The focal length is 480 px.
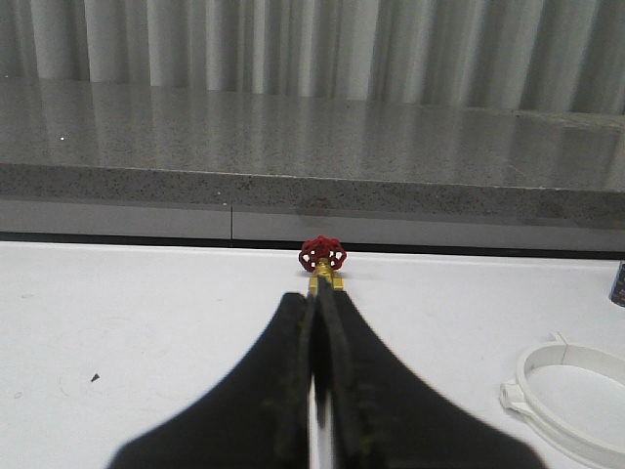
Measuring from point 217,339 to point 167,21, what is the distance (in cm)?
84.3

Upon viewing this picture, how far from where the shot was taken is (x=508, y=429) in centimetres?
35.5

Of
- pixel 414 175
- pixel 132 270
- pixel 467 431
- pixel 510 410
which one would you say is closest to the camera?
pixel 467 431

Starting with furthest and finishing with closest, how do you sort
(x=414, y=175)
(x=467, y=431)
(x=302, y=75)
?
1. (x=302, y=75)
2. (x=414, y=175)
3. (x=467, y=431)

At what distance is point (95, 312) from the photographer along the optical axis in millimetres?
454

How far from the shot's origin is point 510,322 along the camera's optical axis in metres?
0.480

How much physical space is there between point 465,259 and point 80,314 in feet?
1.430

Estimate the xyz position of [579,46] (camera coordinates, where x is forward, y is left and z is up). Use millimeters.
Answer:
(1083, -597, 373)

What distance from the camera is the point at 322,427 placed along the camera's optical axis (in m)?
0.093

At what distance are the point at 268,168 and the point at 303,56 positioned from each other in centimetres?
58.7

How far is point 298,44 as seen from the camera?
42.29 inches

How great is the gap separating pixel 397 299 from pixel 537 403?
0.176m

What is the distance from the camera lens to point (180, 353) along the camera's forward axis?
0.407 meters

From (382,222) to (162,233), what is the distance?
271 mm

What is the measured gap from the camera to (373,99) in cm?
113.1

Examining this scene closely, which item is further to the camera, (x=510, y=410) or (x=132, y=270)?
(x=132, y=270)

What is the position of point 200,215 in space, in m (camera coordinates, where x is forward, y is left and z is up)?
(0.578, 0.136, -0.003)

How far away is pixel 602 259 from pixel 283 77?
29.48 inches

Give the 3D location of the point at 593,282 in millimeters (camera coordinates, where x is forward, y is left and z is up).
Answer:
(566, -328, -82)

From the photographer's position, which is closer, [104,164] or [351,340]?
[351,340]

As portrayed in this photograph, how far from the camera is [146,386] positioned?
0.370 metres

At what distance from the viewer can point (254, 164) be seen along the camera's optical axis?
0.585 m
